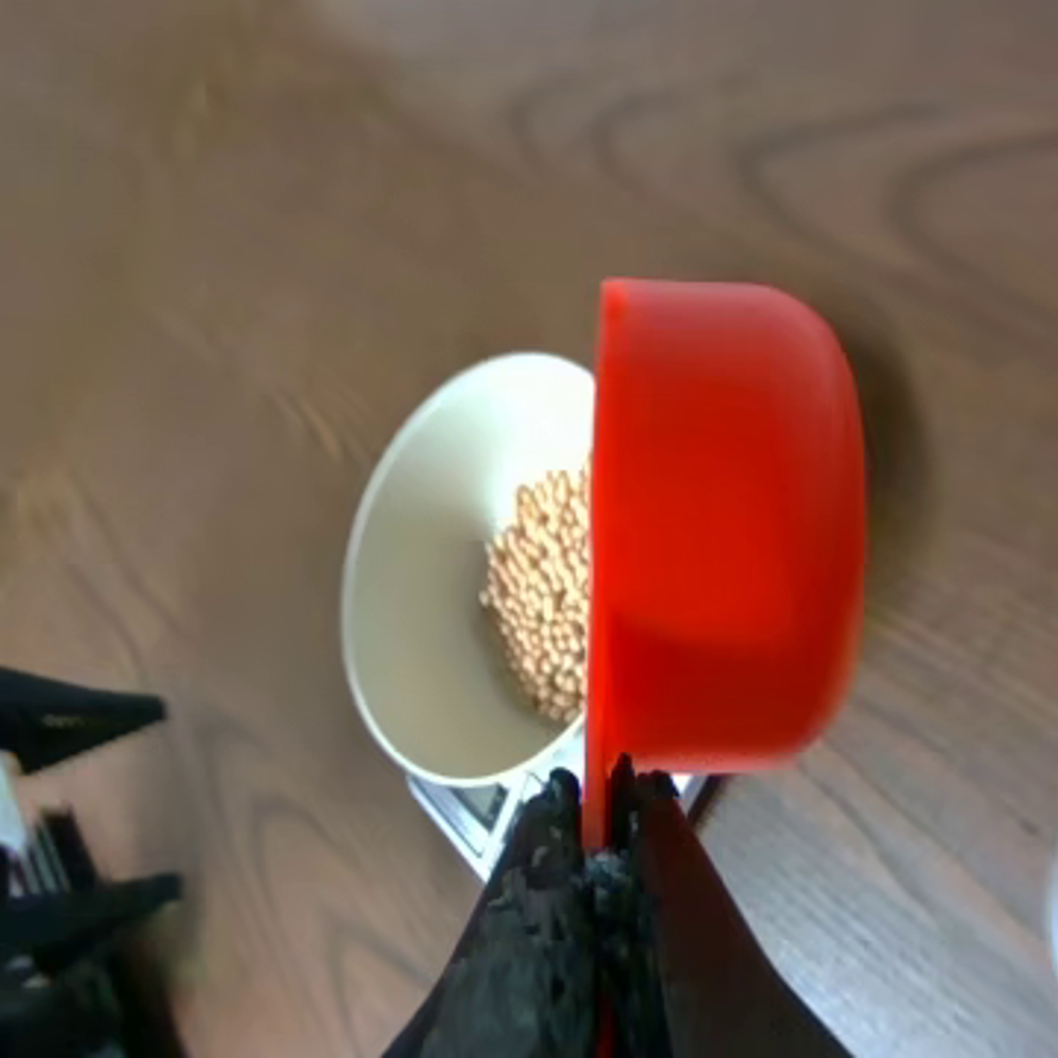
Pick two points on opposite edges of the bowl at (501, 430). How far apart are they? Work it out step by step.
Physical span ≈ 16.6 cm
Edge pixels: (455, 784), (474, 367)
Span in the image = √((474 − 455)² + (784 − 367)²) = 417 px
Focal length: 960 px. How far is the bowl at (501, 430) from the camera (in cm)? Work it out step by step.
Depth = focal length × physical span / span in the image = 960 × 16.6 / 417 = 38.2 cm
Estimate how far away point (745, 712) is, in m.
0.098
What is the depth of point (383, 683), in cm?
40.4
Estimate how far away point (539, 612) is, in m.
0.417
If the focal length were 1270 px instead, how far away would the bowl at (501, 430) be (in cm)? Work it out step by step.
Depth = focal length × physical span / span in the image = 1270 × 16.6 / 417 = 50.6 cm
